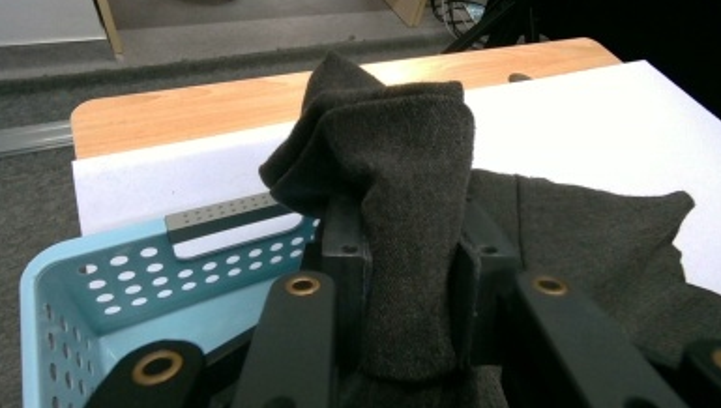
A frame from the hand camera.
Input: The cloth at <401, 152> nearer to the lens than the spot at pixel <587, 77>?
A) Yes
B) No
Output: A
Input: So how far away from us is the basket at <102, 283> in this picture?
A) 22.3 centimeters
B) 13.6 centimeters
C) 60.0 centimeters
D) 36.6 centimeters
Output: A
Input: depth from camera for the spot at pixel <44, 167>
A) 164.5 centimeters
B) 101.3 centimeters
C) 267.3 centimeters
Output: B
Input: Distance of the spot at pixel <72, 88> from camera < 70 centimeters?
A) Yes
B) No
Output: B
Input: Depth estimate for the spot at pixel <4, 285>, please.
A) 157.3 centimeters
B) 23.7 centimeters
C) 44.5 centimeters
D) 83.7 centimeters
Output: D
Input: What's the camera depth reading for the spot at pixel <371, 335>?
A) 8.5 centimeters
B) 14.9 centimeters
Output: A
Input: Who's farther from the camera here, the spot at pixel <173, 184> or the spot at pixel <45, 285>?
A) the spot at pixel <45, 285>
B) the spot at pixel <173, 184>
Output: B
